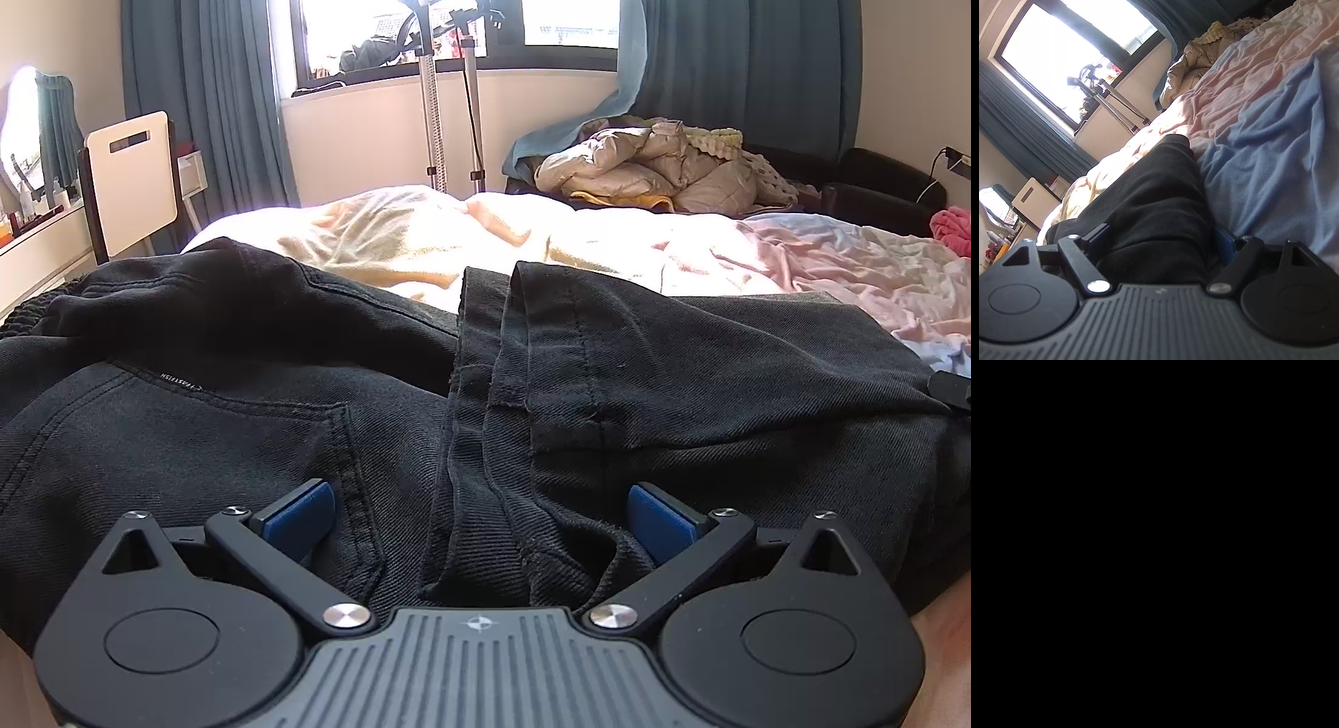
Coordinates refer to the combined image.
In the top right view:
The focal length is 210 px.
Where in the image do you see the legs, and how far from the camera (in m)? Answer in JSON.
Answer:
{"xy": [1159, 199], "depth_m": 0.145}

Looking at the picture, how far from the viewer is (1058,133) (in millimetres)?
1710

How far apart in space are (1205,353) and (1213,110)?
33.2cm

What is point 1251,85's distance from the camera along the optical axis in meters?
0.274

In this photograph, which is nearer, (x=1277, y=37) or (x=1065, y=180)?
(x=1277, y=37)

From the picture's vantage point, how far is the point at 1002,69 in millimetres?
1462

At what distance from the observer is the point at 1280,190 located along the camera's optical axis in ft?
0.382

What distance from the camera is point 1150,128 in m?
0.498

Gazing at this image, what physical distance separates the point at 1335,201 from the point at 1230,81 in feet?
1.139

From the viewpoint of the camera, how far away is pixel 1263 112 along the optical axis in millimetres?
192

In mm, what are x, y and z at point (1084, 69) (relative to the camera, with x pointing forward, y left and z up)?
(1140, 482, 714)

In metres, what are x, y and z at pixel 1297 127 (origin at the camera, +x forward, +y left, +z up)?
(0.134, -0.110, 0.041)

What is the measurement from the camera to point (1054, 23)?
1.337 meters

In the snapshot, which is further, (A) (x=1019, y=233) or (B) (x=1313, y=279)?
(A) (x=1019, y=233)

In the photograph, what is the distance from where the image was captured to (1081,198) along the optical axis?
1.629 feet

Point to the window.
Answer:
(1075, 61)

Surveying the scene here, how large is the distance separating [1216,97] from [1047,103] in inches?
76.84

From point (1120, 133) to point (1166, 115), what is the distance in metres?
1.328

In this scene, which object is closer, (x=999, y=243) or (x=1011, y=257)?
(x=1011, y=257)
